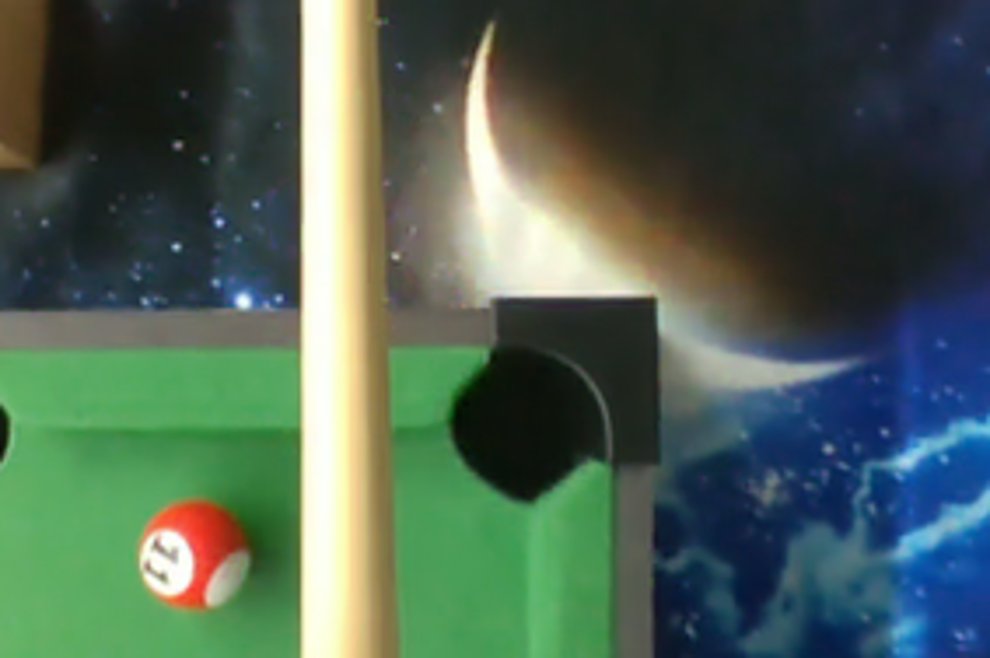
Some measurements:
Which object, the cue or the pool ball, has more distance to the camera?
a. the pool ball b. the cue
a. the pool ball
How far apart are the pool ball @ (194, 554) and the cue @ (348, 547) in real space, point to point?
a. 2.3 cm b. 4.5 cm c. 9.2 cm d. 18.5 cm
d. 18.5 cm
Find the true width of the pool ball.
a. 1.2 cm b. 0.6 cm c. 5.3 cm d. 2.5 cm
d. 2.5 cm
